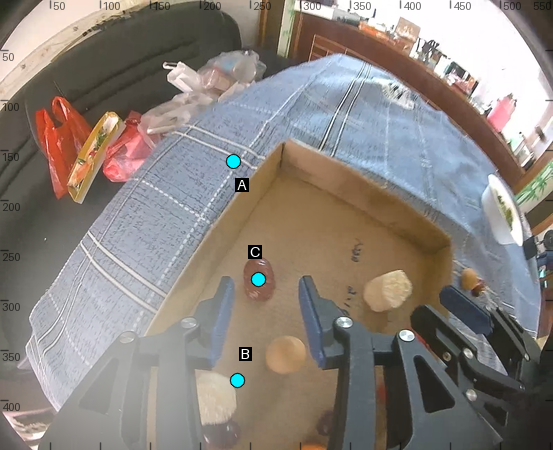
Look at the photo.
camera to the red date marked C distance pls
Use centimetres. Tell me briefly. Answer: Roughly 14.3 centimetres from the viewpoint.
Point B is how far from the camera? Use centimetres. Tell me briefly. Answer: About 12.2 centimetres from the camera.
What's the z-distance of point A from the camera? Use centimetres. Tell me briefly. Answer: The depth is 19.8 centimetres.
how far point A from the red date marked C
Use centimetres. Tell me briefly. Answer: Estimated: 11.6 centimetres.
